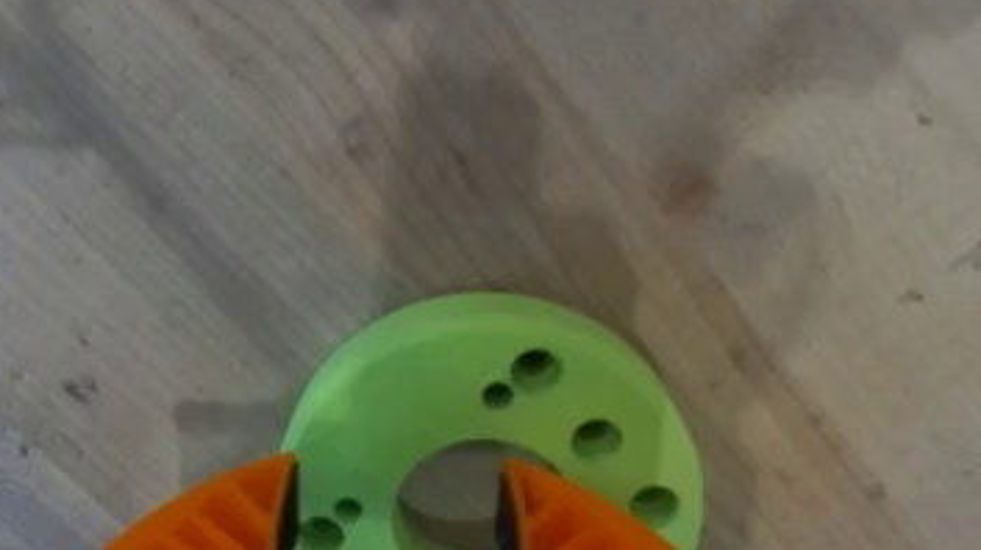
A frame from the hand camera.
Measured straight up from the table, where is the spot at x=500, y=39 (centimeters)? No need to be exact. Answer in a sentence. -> Its height is 0 centimetres.
